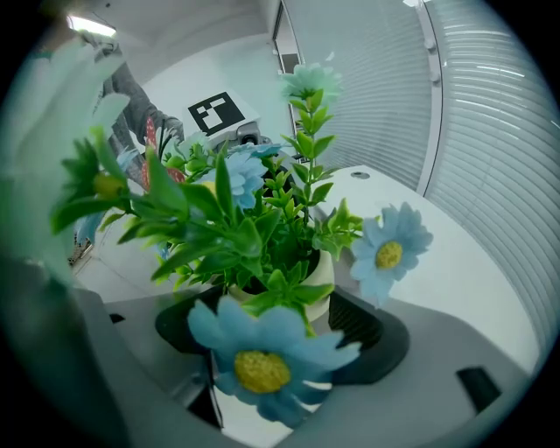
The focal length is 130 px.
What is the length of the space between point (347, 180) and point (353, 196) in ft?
0.355

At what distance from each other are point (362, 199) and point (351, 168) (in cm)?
24.8

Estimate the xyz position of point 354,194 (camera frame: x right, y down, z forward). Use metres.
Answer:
(0.202, -0.072, 0.328)

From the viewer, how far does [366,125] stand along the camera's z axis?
18.93 inches

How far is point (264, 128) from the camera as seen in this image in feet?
5.914

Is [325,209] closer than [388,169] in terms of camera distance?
Yes

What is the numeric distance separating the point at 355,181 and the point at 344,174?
7.3cm

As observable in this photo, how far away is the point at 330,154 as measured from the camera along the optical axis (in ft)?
3.098

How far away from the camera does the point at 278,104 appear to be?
62.61 inches

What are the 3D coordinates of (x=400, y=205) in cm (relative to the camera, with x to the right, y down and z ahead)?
(29.8, -4.0, 26.1)

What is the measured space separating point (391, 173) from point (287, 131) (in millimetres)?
1897

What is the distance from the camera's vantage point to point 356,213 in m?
0.272

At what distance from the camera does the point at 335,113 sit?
66.7cm

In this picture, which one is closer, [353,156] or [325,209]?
[325,209]

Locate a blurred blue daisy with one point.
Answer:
(262, 359)

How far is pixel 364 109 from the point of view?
0.444 metres

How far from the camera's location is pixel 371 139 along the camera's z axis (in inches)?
19.19
